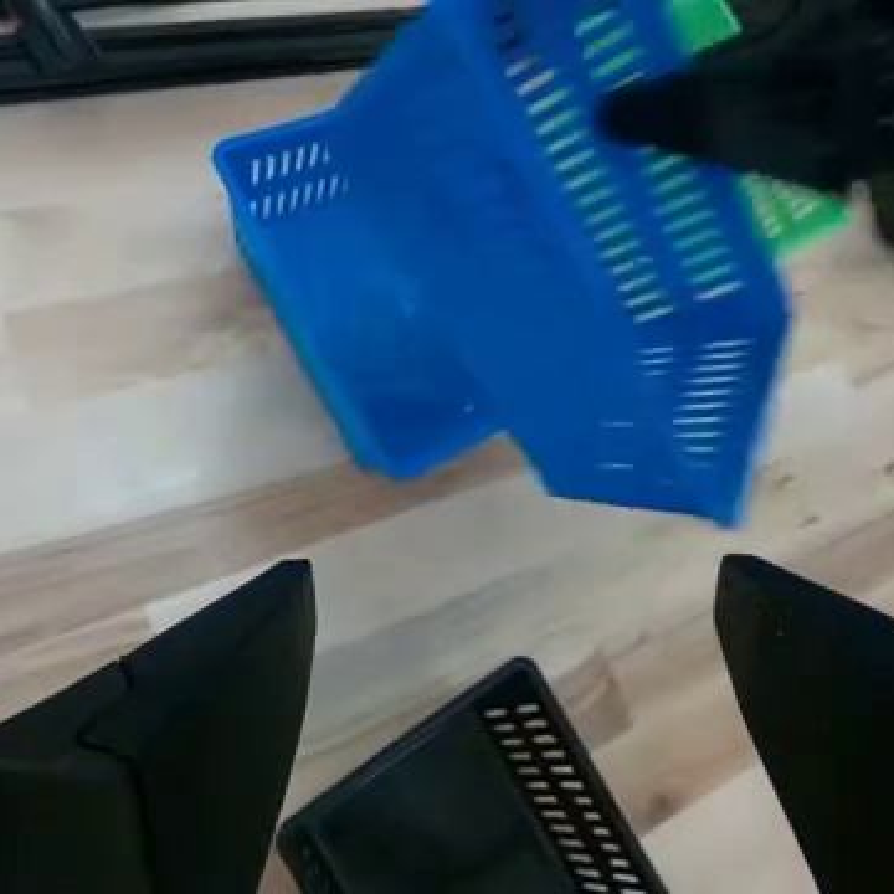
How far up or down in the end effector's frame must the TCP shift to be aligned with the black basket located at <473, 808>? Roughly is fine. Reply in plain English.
The gripper's vertical error to the black basket located at <473, 808>, expressed in its own frame, is 0.20 m down.

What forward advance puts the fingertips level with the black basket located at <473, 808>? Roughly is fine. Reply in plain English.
Moving straight along its axis, the tool tip reaches the level of the black basket located at <473, 808> after 0.17 m.

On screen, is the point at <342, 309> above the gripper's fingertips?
Yes.

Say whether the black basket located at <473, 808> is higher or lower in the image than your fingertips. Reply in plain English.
The black basket located at <473, 808> is lower in the image.

